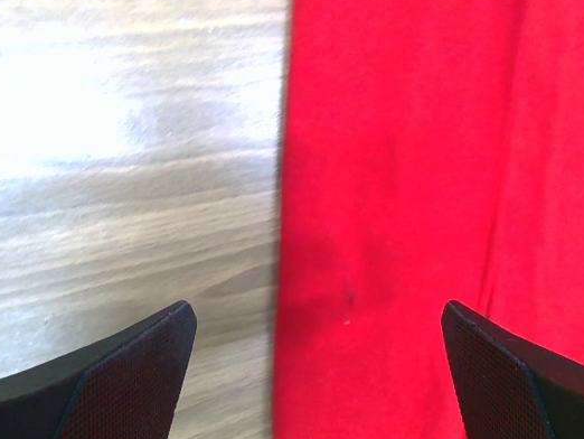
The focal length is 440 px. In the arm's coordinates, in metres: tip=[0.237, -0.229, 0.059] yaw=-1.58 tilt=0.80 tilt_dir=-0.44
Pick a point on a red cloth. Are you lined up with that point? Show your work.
Red cloth: pixel (469, 122)
Where the gripper would land if lowered straight down: (278, 285)
Offset right in the picture: about 0.095 m
Offset up in the picture: about 0.072 m
Picture right, in the arm's axes = (cos(yaw), sin(yaw)) = (cos(-1.58), sin(-1.58)) = (-0.009, -1.000)
Picture up, in the arm's axes = (-sin(yaw), cos(yaw)) = (1.000, -0.009)
Move = offset right * picture right + offset up * picture up = 0.095 * (-0.009, -1.000) + 0.072 * (1.000, -0.009) = (0.071, -0.096) m
New position = tip + move = (0.237, -0.229) + (0.071, -0.096) = (0.308, -0.325) m
Length of the move = sqrt(0.071^2 + (-0.096)^2) = 0.119 m
Lined up (within 0.02 m)? 0.119 >= 0.02, so no
